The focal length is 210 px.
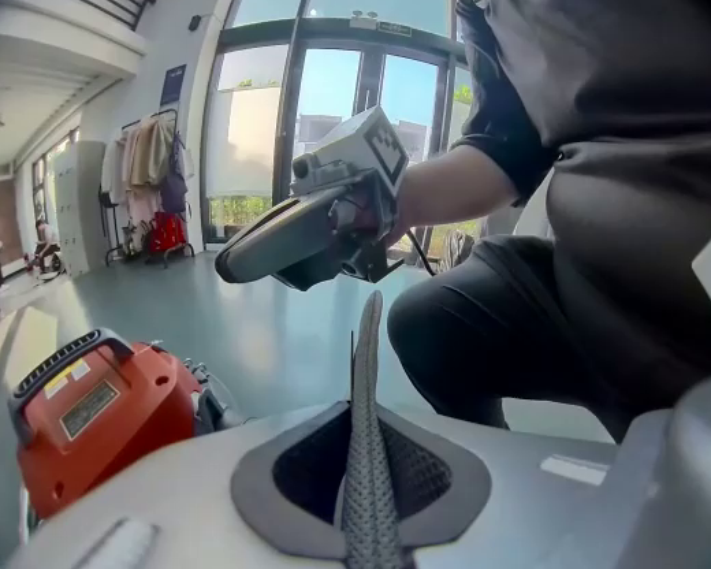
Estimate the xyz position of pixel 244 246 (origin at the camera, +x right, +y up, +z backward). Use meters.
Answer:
(-0.069, 0.024, -0.119)

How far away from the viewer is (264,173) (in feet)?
6.443

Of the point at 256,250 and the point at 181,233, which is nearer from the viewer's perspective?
the point at 256,250

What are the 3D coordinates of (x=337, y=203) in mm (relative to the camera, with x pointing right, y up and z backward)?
(-14, 63, -154)

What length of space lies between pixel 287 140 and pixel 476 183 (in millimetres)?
2249

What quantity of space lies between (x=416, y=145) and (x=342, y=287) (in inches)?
65.39

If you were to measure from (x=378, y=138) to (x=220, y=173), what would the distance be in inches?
101.78

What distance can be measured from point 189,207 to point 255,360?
189.8 centimetres

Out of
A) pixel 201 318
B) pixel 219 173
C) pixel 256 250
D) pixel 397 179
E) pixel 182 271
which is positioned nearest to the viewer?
pixel 256 250

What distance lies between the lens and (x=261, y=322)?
101.1 cm

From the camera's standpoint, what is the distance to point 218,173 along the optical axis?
6.333 feet

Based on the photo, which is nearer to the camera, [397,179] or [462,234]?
[397,179]

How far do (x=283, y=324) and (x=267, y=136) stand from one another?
2.012 metres

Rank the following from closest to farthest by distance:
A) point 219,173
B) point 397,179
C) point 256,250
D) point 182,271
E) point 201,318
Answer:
point 256,250, point 397,179, point 201,318, point 182,271, point 219,173

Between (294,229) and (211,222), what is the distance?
8.890 feet

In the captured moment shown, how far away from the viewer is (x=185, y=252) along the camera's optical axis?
6.126 feet

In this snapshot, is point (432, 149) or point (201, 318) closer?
point (201, 318)

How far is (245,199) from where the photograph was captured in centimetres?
207.2

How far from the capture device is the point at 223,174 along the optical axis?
194.2 centimetres

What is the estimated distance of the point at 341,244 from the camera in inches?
7.60

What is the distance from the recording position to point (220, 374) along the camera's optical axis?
2.129ft

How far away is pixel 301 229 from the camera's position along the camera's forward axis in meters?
0.140

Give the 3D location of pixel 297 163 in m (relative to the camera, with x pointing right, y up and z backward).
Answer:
(-0.055, 0.117, -0.181)
